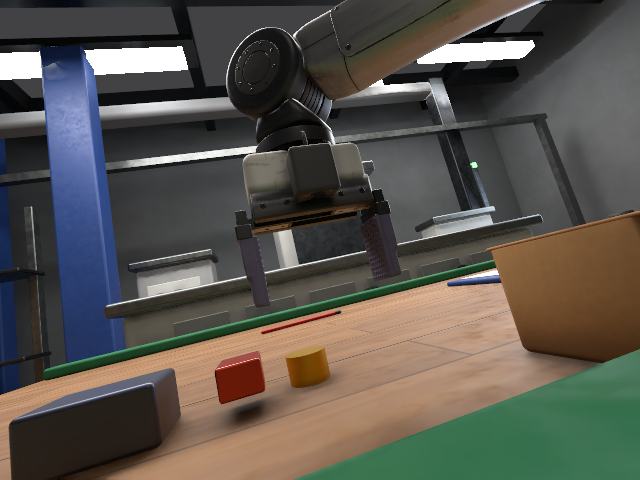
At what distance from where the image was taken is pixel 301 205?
0.23 metres

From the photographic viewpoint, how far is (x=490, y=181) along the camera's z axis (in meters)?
5.11

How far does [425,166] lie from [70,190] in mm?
4509

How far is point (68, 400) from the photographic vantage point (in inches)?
9.91

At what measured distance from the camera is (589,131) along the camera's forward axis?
12.885 ft

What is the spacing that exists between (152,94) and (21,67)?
3.902 feet

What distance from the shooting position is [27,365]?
11.056ft

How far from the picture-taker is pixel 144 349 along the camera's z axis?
4.259 feet

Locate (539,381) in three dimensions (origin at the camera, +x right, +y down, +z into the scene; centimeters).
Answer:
(14.3, 9.2, 20.0)

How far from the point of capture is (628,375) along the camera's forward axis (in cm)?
8.8

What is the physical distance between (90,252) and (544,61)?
19.178ft

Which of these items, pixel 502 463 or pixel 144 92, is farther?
pixel 144 92

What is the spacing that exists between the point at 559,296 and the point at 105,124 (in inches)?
141.15

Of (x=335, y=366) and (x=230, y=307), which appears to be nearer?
(x=335, y=366)

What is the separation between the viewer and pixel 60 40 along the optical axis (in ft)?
7.96

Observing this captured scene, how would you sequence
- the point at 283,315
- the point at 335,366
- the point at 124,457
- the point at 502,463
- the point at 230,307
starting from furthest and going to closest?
the point at 230,307
the point at 283,315
the point at 335,366
the point at 124,457
the point at 502,463

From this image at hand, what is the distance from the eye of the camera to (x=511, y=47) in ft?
11.88

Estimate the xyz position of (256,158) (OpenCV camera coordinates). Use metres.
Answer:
(-0.048, -0.061, 0.230)

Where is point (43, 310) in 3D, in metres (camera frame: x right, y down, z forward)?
(-2.067, 0.527, 2.284)

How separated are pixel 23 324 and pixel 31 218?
6.282 ft

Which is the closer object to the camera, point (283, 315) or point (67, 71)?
point (283, 315)

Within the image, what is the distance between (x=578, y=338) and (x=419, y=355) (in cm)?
14.7

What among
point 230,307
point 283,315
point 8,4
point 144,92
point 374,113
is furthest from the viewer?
point 374,113
